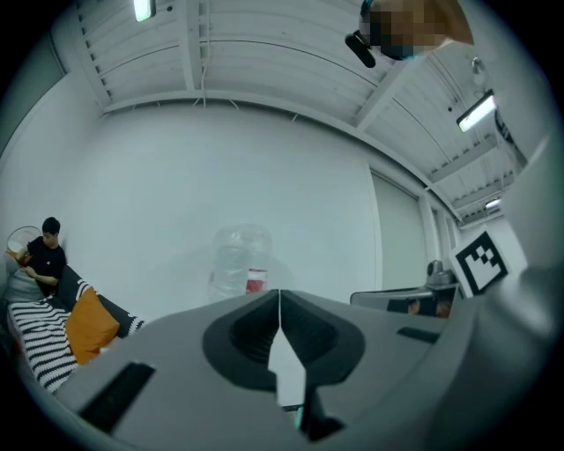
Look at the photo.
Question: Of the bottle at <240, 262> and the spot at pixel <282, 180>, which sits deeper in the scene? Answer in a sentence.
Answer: Checking the bottle at <240, 262> against the spot at pixel <282, 180>, the farther from the camera turns out to be the spot at pixel <282, 180>.

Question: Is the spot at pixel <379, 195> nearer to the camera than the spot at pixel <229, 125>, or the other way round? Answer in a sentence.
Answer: Weighing the spot at pixel <229, 125> against the spot at pixel <379, 195> for camera distance, the nearer is the spot at pixel <229, 125>.

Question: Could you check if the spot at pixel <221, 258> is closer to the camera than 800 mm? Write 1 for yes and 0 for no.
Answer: 1

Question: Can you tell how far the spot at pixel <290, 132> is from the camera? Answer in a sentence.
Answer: The camera sees the spot at pixel <290, 132> at a depth of 1186 mm.

